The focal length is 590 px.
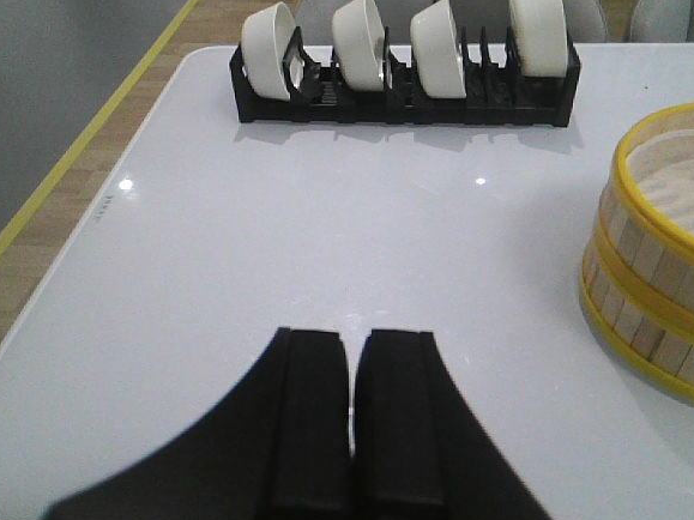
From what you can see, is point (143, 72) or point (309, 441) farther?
point (143, 72)

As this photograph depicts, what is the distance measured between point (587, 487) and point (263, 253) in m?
0.333

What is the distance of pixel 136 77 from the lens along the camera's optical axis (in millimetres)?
2603

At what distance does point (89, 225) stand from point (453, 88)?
0.430 m

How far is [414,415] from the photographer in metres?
0.088

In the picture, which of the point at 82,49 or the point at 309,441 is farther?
the point at 82,49

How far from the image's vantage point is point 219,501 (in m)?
0.067

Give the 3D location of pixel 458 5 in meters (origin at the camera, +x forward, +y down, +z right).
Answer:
(0.979, -0.429, 0.188)

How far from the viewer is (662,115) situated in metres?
0.432

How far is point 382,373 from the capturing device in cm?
9.9

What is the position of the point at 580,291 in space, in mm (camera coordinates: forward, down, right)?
(502, 27, 199)

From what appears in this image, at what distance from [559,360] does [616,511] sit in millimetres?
116

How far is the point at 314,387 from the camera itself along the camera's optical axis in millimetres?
95

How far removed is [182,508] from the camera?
0.213 ft

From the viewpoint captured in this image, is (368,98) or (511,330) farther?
(368,98)

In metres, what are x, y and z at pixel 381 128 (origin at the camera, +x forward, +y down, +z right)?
(0.717, -0.161, 0.043)

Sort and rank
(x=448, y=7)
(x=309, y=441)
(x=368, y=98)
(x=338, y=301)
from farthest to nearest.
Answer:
(x=368, y=98) > (x=448, y=7) > (x=338, y=301) > (x=309, y=441)

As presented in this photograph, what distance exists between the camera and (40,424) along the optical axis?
0.446 m

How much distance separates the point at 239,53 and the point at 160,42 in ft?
7.945

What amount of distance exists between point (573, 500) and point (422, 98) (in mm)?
481

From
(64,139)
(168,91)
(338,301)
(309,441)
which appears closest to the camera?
(309,441)

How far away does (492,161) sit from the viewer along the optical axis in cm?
65.7

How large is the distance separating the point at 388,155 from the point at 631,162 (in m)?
0.303
